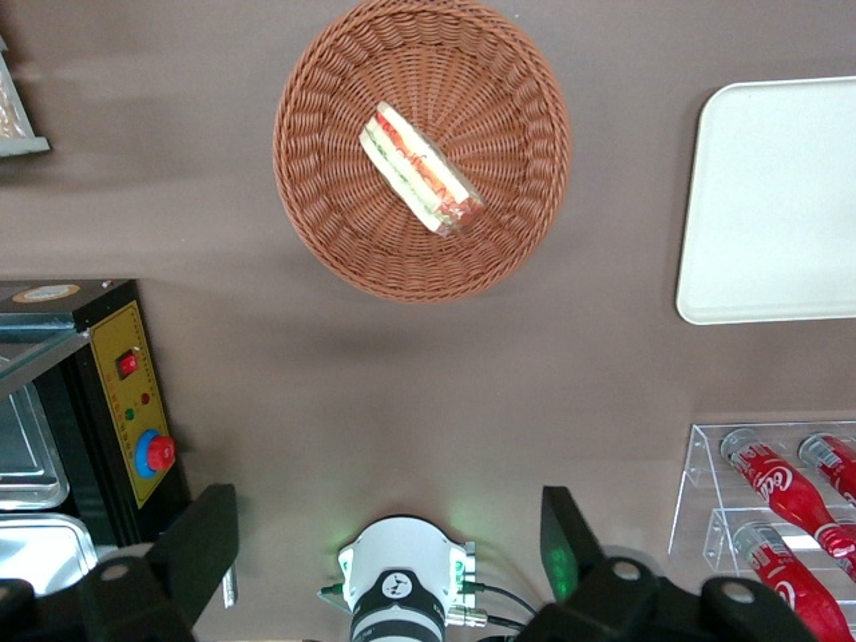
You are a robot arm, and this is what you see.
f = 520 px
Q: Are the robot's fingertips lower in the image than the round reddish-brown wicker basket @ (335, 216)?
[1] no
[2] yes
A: 2
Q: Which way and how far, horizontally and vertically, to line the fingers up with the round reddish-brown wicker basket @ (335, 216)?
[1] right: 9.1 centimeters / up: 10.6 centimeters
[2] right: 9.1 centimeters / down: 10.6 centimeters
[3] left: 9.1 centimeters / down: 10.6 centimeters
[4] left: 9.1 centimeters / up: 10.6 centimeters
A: 4
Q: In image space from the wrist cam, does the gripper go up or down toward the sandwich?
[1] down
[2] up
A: 2
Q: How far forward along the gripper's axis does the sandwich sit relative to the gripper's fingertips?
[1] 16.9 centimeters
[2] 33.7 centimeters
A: 2
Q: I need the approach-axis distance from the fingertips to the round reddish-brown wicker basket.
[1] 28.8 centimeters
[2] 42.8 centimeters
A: 2
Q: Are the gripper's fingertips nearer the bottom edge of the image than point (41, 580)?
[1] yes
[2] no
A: 2
